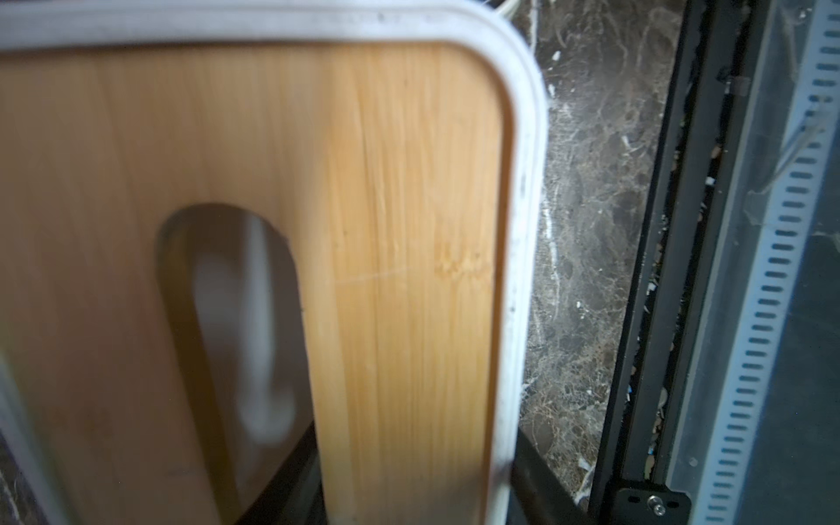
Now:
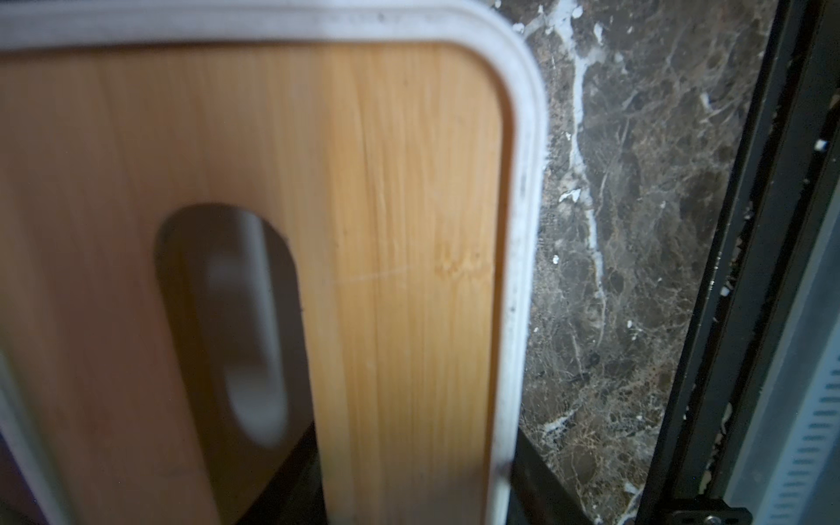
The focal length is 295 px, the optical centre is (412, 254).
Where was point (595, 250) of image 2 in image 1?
[550, 240]
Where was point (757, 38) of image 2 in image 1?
[657, 104]
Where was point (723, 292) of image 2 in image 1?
[651, 286]
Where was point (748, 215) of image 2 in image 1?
[665, 227]
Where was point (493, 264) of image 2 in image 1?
moved
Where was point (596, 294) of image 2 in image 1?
[552, 276]
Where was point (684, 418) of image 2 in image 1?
[627, 398]
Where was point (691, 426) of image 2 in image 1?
[632, 409]
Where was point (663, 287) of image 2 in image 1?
[603, 276]
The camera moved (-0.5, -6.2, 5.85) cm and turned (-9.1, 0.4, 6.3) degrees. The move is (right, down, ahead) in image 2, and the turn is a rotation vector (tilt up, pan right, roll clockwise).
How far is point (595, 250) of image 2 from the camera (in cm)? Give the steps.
Same point in image 1: (550, 240)
Lens distortion: small
With the camera's turn undone = (550, 240) rotated by (9.1, -0.4, -6.3) degrees = (546, 177)
Disparity in y = 177 - 250 = -73 px
Pixels from centre = 177 - 254 = -77 px
Depth = (focal length × move down - pixels from centre × move ahead) / disparity = (295 × (-6.2) - (-77) × 5.85) / (-73) = (-1829 - (-450.45)) / (-73) = -1378.55 / (-73) = 18.9 cm
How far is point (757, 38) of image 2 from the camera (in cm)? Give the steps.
Same point in image 1: (657, 104)
Lens distortion: small, but non-square pixels can throw off triangulation
Estimated depth ≈ 15.9 cm
